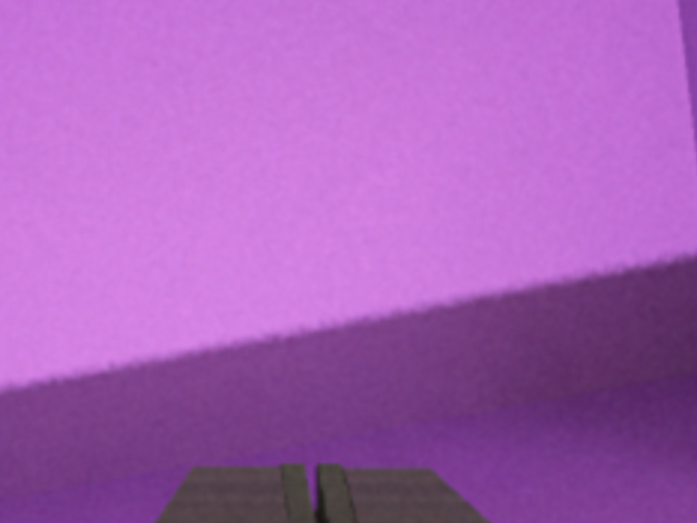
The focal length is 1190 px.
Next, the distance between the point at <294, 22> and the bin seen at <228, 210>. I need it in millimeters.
around 33 mm

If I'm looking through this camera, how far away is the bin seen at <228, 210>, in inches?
around 7.7 in

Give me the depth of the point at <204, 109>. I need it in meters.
around 0.191 m

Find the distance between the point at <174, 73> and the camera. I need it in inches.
around 7.4 in

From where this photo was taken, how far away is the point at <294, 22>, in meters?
around 0.188 m

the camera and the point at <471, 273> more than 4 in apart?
yes

